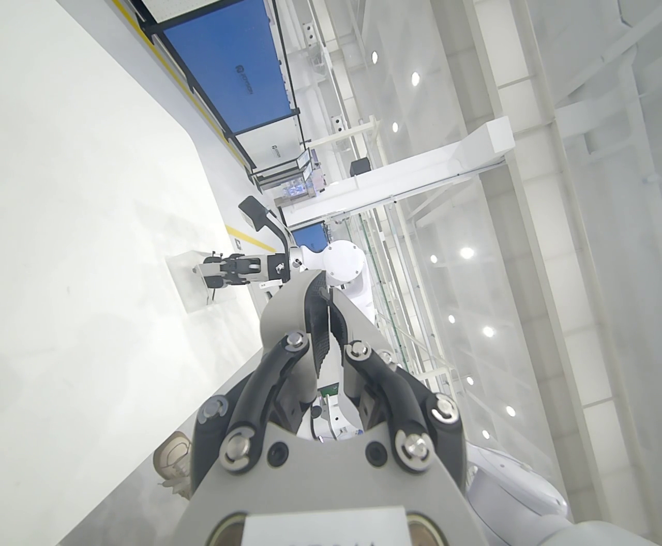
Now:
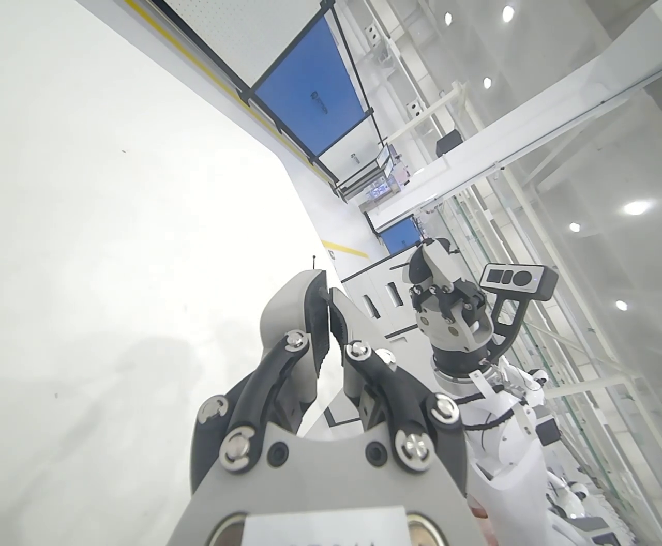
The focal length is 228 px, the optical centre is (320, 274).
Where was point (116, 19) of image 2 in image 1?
out of view
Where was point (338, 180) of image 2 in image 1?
[255, 166]
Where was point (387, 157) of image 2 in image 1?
[307, 161]
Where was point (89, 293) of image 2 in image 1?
out of view
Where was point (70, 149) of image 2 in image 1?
out of view
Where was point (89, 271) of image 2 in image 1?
out of view
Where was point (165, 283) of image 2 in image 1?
[48, 263]
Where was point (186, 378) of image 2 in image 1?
[68, 360]
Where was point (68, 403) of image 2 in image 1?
out of view
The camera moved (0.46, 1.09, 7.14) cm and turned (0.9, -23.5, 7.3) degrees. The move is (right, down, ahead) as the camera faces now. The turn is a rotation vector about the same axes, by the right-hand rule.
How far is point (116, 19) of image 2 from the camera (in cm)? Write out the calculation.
In image 1: out of view, so can't triangulate
Estimated depth ~ 123.6 cm
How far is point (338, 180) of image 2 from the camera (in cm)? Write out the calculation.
In image 1: (255, 166)
Lens distortion: small
Without the rotation = (255, 166) rotated by (-0.9, 23.5, -7.3) degrees = (338, 177)
Parallax in y = 177 - 180 = -3 px, too small to triangulate
Estimated depth ~ 375.9 cm
